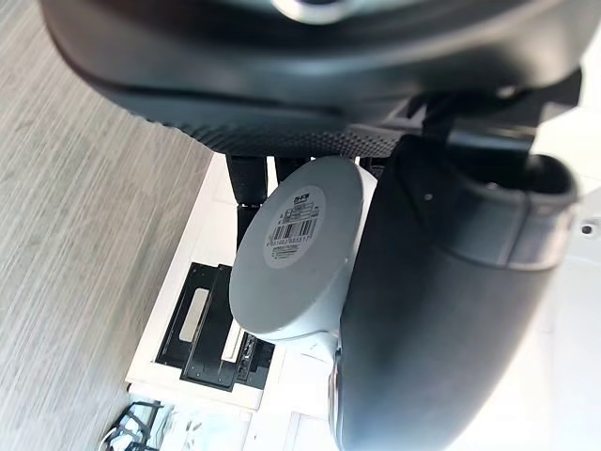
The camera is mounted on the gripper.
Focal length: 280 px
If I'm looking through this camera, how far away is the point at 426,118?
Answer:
5.3 cm
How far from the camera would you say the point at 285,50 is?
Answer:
4.2 cm
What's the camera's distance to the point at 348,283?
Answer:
7.1 cm
